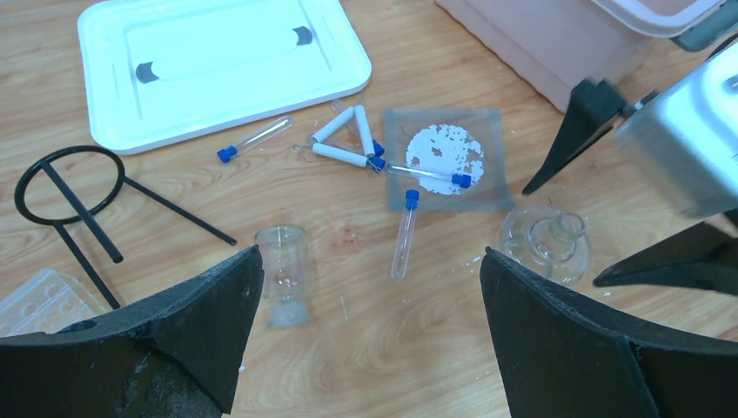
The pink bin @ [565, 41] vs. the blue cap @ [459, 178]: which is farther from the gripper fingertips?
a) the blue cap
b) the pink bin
b)
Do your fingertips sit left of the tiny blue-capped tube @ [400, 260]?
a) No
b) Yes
b)
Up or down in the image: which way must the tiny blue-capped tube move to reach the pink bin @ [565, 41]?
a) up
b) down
a)
